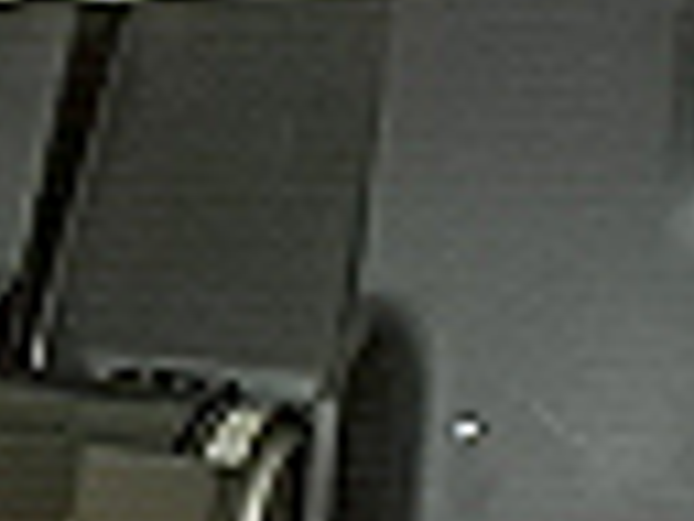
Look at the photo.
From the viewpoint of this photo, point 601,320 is 44.8 centimeters away.
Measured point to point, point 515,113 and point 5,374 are 26.6 centimeters apart.
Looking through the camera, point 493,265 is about 46.1 centimeters away.
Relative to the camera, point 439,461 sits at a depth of 44.0 centimeters.
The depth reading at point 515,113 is 47.6 centimeters.
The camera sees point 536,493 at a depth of 43.3 centimeters.
